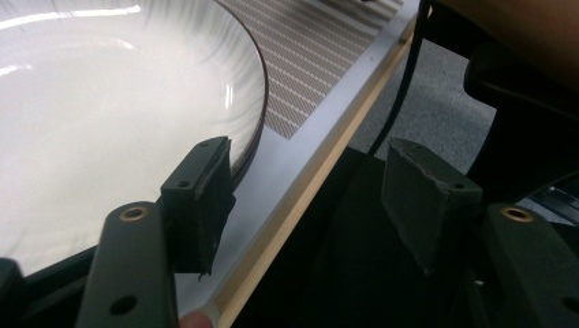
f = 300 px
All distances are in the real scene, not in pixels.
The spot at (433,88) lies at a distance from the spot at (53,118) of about 150.3 centimetres.
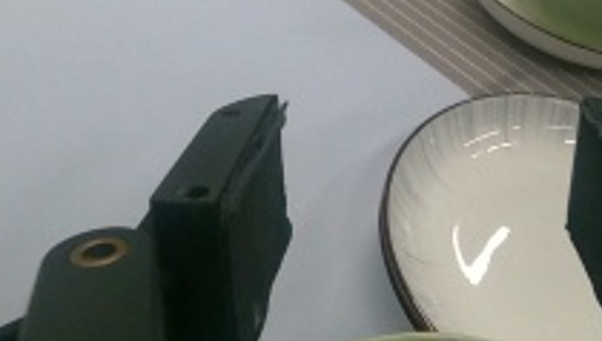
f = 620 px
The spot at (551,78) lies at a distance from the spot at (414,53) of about 9.2 centimetres.
